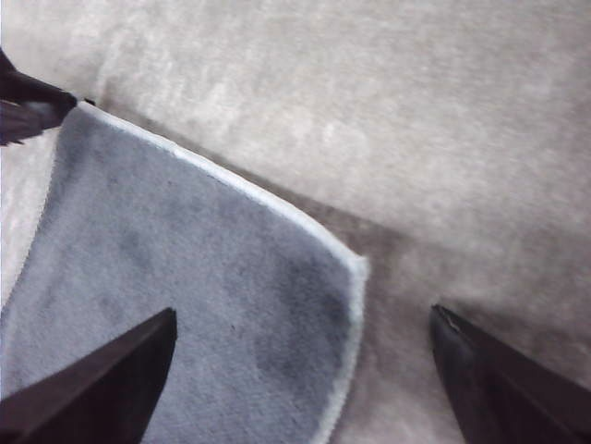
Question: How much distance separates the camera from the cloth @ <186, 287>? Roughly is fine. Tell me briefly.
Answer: Looks like 19 centimetres.

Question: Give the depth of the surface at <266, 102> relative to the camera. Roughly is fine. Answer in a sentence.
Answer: It's roughly 19 centimetres from the lens.

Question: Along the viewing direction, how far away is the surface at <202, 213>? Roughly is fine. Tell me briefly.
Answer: About 19 centimetres from the camera.

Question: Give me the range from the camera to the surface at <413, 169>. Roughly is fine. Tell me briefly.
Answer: Approximately 14 centimetres.

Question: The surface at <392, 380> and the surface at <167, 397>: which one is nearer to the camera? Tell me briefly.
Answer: The surface at <392, 380>, it seems.

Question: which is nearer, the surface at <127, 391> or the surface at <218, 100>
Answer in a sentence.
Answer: The closer one is the surface at <127, 391>.

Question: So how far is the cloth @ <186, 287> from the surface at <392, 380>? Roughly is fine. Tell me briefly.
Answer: Estimated: 10 centimetres.

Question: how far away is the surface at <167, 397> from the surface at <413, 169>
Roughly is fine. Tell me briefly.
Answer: About 14 centimetres.

